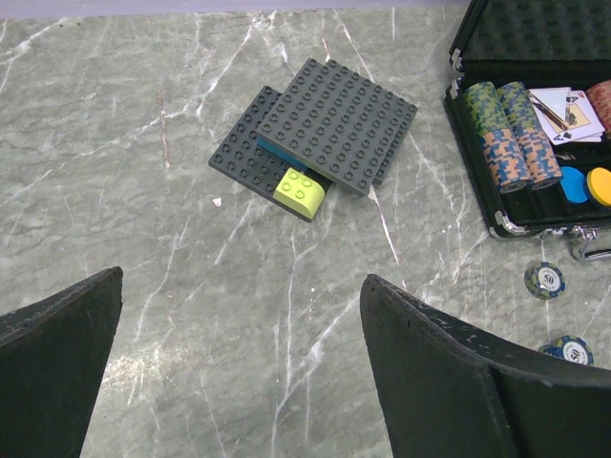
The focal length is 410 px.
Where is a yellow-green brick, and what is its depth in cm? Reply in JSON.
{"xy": [298, 191], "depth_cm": 42.4}
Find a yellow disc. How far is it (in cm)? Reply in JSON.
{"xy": [601, 181], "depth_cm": 50.0}
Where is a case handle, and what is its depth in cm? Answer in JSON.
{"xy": [587, 234], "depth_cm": 46.4}
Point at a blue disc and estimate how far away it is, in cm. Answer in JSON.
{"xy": [574, 180], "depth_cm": 50.4}
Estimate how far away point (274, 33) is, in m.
0.538
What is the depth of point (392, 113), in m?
0.461
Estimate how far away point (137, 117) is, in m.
0.464
